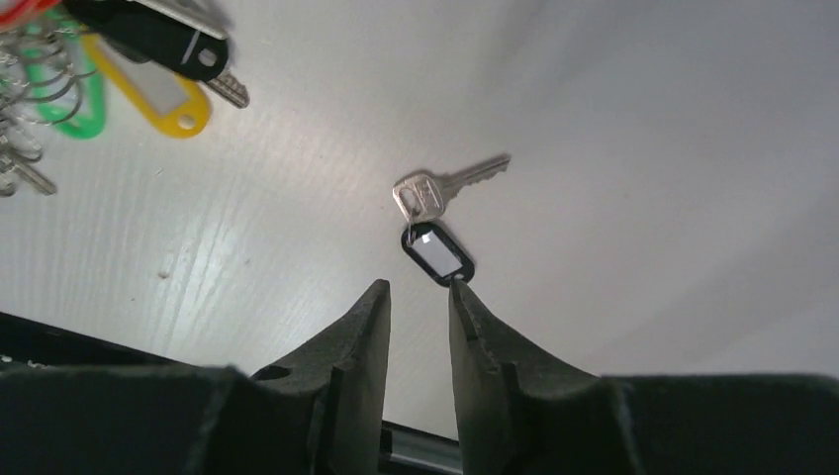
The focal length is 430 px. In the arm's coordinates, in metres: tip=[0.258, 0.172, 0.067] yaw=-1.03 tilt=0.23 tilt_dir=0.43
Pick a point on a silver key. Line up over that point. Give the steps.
Silver key: pixel (423, 192)
Going straight down, the gripper lands at: (414, 197)
Gap right in the picture ≈ 0.004 m
Gap up in the picture ≈ 0.002 m
Picture right, in the arm's axes = (cos(yaw), sin(yaw)) = (cos(-1.03), sin(-1.03)) = (0.515, -0.857)
Picture up, in the arm's axes = (-sin(yaw), cos(yaw)) = (0.857, 0.515)
Move = gap right * picture right + gap up * picture up = 0.004 * (0.515, -0.857) + 0.002 * (0.857, 0.515) = (0.004, -0.002) m
New position = tip + move = (0.258, 0.172) + (0.004, -0.002) = (0.262, 0.170) m
Distance to move = sqrt(0.004^2 + (-0.002)^2) = 0.004 m
Lined up before moving (within 0.02 m)? 0.004 < 0.02, so yes
